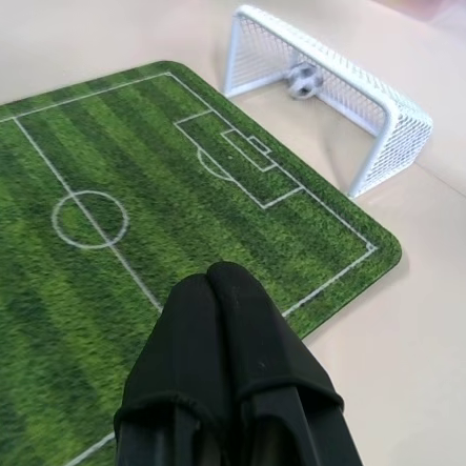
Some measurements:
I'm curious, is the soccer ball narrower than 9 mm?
nope
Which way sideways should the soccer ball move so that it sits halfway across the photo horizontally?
left
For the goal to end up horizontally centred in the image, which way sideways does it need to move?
left
